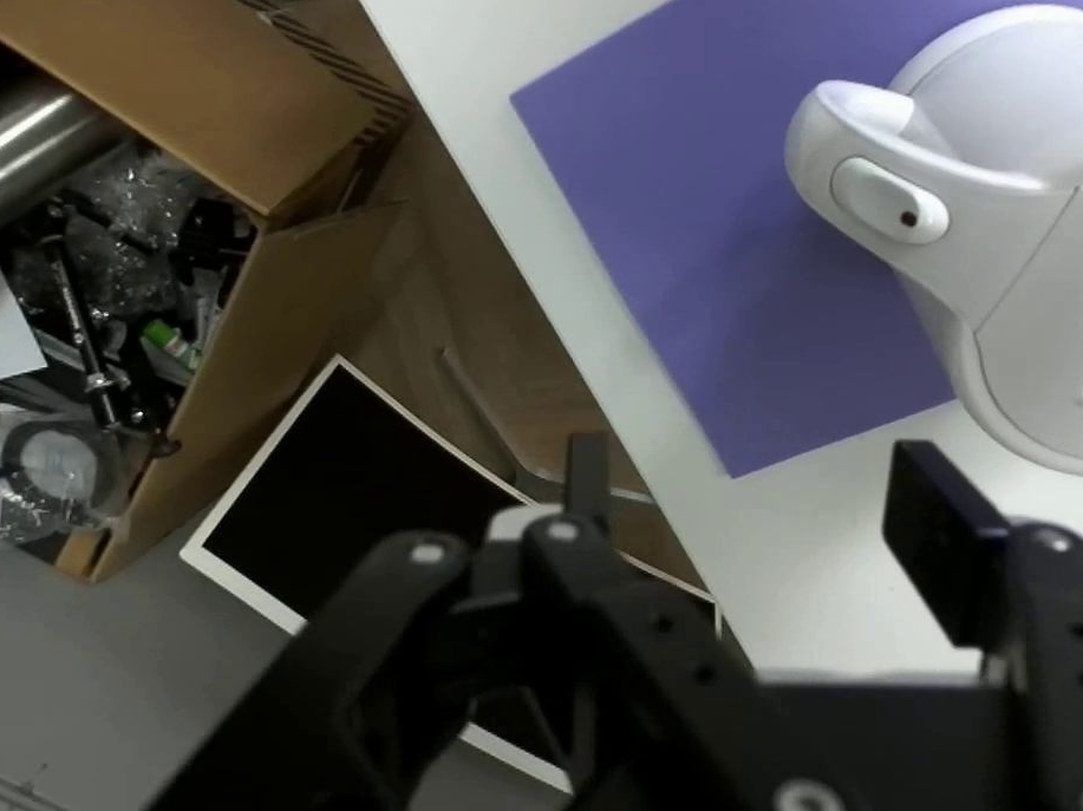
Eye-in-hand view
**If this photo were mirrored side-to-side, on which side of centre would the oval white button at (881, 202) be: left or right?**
left

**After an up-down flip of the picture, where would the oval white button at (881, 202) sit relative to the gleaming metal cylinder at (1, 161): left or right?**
right

